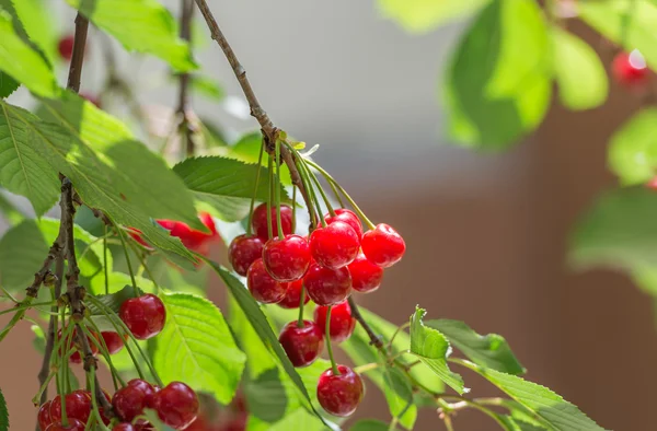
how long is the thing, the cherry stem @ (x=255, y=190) 4 centimetres.
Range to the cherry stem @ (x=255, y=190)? 55 centimetres.
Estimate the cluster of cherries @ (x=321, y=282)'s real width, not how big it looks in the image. 6 centimetres.
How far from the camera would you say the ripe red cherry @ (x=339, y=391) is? 57 centimetres.
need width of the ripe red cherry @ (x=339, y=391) 2 centimetres.
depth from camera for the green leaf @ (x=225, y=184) 55 centimetres.
